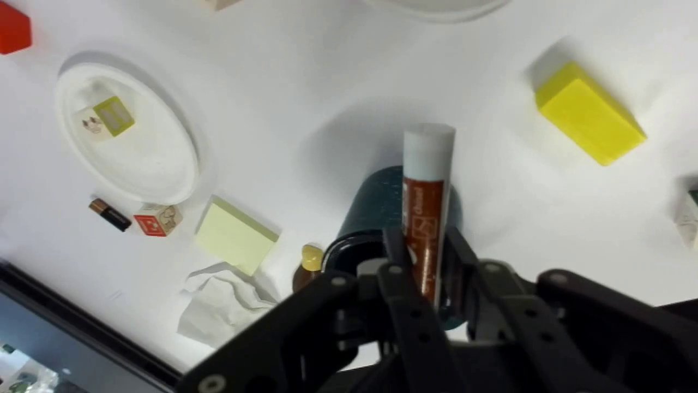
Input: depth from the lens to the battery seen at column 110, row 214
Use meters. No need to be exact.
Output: 0.47m
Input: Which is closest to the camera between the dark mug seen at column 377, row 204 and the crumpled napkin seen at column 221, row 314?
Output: The dark mug
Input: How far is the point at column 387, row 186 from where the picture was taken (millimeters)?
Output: 303mm
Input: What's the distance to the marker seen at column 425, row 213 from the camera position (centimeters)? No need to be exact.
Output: 15cm
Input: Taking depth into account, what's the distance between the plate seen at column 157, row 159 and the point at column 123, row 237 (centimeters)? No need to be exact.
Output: 17cm
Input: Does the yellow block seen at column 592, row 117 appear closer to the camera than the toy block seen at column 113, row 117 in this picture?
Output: Yes
